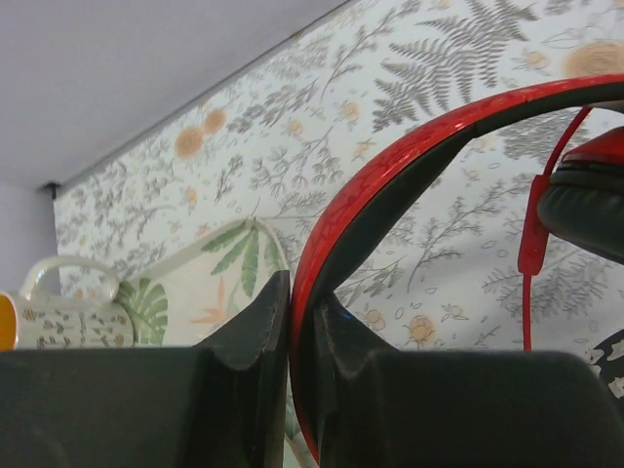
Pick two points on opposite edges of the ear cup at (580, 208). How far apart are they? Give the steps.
Actual span ≈ 2.8 cm
Edges: (580, 165), (580, 247)
Span in pixels = 247 − 165 = 82 px
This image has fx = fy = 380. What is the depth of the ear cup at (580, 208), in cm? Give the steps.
Distance from the camera = focal length × actual span ÷ span in pixels = 380 × 2.8 ÷ 82 = 13.0 cm
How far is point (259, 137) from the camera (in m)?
0.401
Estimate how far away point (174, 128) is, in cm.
46.0
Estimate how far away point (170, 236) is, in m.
0.425
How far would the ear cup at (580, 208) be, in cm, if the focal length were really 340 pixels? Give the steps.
Distance from the camera = focal length × actual span ÷ span in pixels = 340 × 2.8 ÷ 82 = 11.6 cm
